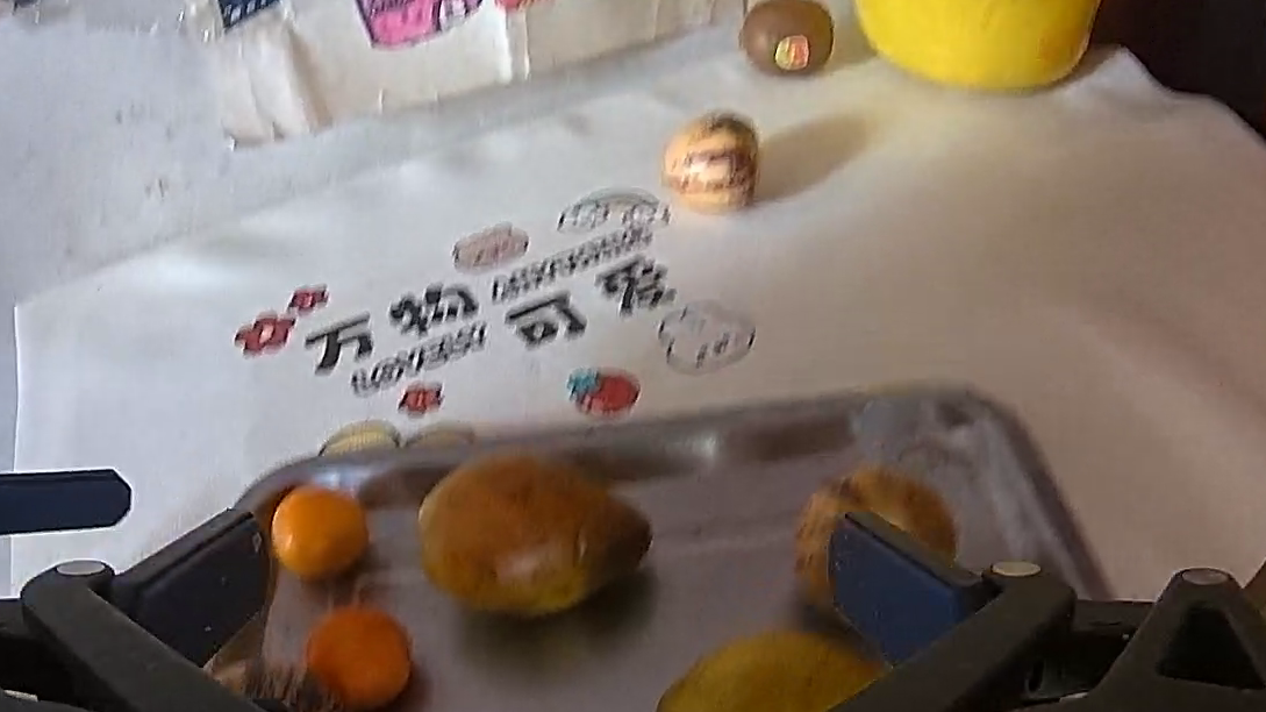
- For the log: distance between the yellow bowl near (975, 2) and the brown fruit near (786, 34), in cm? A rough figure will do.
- About 14 cm
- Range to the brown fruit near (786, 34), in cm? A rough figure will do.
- About 55 cm
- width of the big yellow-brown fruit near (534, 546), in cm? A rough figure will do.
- About 5 cm
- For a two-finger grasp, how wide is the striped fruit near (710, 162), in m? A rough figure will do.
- About 0.05 m
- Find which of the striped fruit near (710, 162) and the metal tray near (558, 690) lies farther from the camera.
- The striped fruit
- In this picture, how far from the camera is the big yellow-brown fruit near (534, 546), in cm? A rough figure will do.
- About 26 cm
